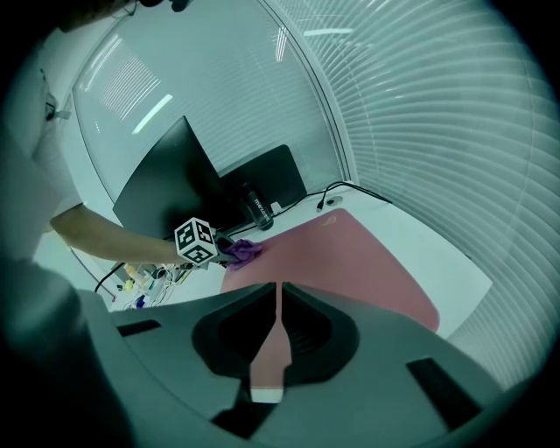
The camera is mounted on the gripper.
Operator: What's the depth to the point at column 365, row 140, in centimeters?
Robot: Around 38.2 centimeters.
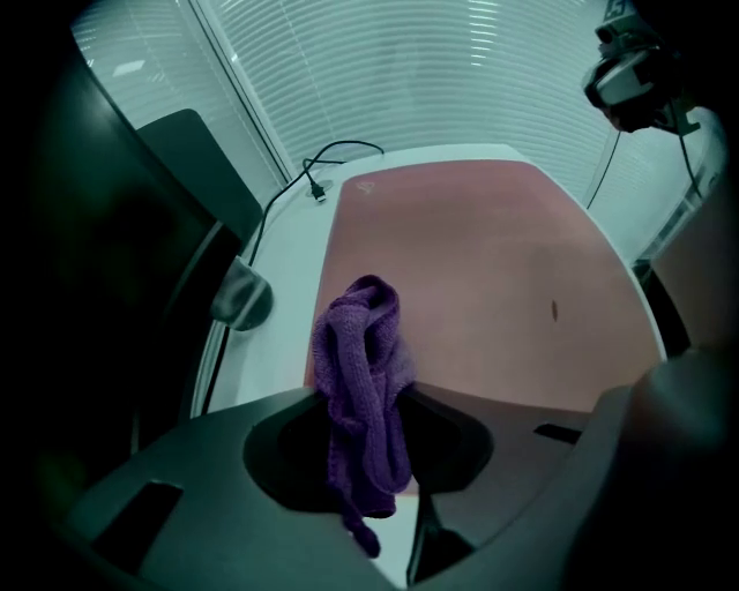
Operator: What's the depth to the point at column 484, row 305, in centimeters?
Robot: Around 13.1 centimeters.
